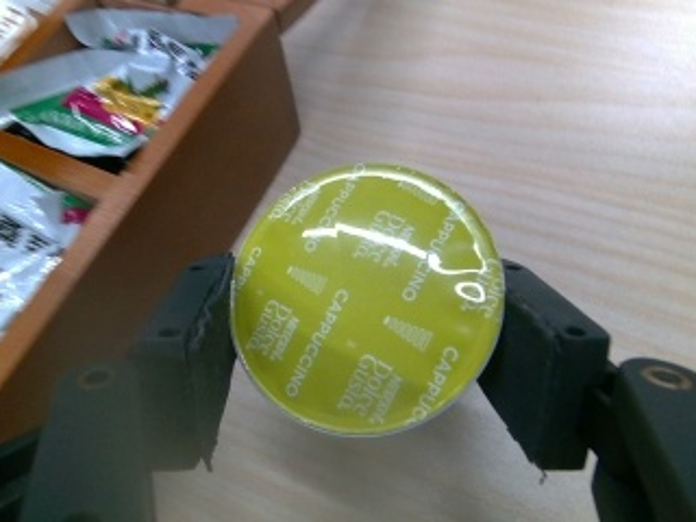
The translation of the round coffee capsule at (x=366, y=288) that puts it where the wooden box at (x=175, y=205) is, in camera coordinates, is 44 millimeters left, 19 millimeters up and 43 millimeters forward.
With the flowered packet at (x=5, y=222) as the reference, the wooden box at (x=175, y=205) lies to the right in the picture.
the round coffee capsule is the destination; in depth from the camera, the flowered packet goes closer
